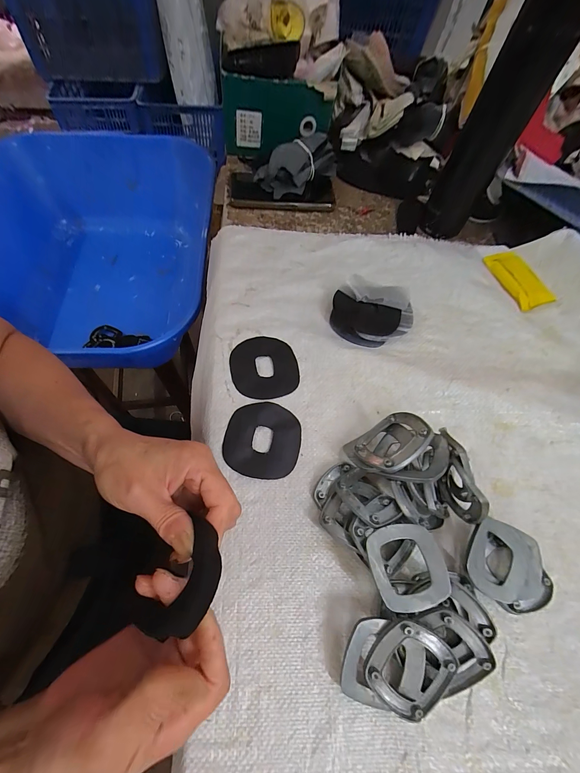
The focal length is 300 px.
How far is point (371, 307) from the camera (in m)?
0.356
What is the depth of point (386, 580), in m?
0.233
